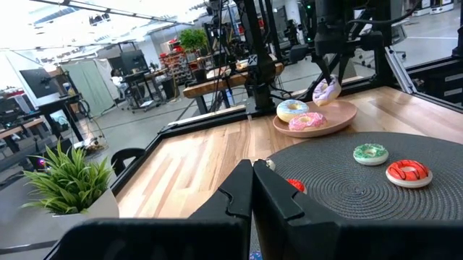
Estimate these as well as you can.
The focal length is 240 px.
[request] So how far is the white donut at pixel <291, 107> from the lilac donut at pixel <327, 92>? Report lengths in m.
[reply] Approximately 0.101 m.
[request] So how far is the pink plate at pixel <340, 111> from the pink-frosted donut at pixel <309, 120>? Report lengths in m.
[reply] Approximately 0.096 m.
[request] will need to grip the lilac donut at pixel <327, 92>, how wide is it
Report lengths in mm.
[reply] Around 71 mm across.
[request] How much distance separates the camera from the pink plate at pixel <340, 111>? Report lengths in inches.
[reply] The pink plate at pixel <340, 111> sits about 22.2 in away.
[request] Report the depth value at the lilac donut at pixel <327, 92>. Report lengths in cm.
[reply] Roughly 55.0 cm from the viewpoint.
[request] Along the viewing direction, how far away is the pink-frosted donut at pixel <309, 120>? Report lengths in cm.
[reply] Around 52.8 cm.
